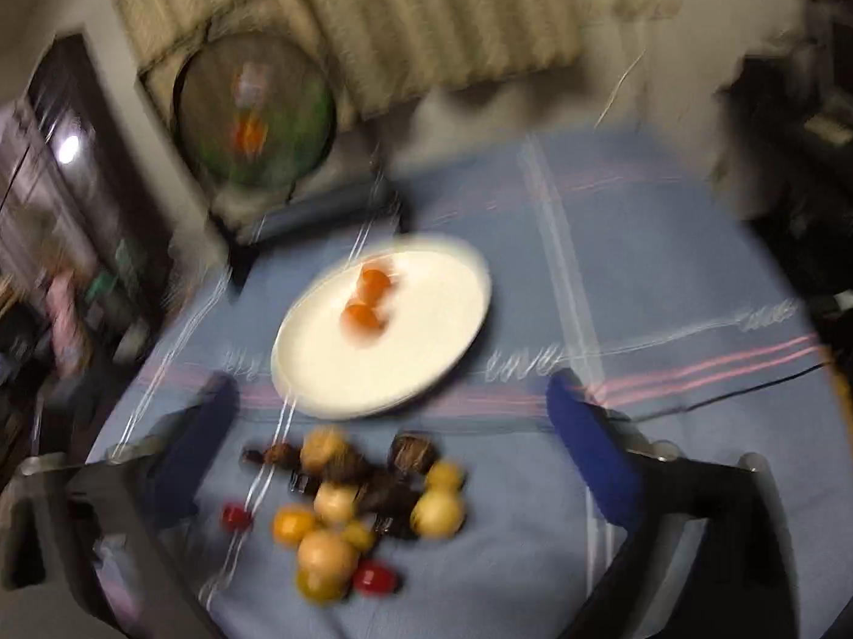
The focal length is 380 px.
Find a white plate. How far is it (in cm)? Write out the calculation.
Location: (336, 376)
Endpoints: (272, 374), (489, 281)
Apparent size = √((489 - 272)² + (374 - 281)²) = 236 px
True size ≈ 25.6 cm
Distance = focal length × true size / apparent size = 380 × 25.6 / 236 = 41.2 cm
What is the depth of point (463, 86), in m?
1.043
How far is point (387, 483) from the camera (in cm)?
24.1
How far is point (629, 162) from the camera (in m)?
0.460
